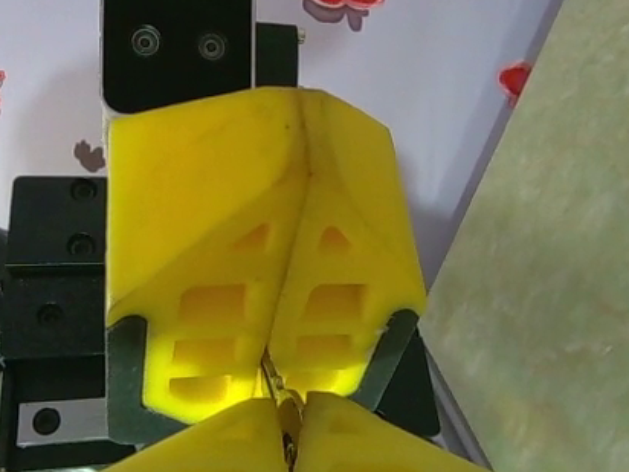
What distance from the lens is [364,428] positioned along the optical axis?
0.266ft

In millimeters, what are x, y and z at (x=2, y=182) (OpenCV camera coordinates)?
(-368, -62, 675)

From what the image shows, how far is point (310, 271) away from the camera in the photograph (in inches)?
3.35

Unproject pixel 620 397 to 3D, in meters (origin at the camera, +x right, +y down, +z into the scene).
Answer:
(0.162, 0.085, 0.329)

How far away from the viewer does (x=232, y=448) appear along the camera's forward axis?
2.98 inches

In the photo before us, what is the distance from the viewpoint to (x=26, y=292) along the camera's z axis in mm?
135

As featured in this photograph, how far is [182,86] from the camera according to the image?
0.528 ft

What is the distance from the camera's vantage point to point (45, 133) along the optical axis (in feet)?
2.181

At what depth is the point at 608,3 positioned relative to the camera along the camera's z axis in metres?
0.498

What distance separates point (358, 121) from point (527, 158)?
0.492 meters

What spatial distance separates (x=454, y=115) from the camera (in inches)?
27.06

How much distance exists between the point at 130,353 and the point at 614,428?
0.311 metres

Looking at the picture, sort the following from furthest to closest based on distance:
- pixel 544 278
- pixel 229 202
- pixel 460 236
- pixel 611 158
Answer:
pixel 460 236, pixel 544 278, pixel 611 158, pixel 229 202

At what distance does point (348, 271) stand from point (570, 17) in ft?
1.869

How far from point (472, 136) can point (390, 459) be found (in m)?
0.659

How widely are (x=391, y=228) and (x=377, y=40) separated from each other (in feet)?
2.026

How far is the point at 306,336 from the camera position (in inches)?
3.83

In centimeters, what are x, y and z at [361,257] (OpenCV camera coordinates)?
(0.7, 0.3, 8.6)

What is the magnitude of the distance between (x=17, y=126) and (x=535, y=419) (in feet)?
1.982

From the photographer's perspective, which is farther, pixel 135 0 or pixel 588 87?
pixel 588 87

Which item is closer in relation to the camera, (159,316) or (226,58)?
(159,316)

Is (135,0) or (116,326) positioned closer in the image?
(116,326)

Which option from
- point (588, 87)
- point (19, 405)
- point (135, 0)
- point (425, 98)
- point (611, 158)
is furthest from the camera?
point (425, 98)
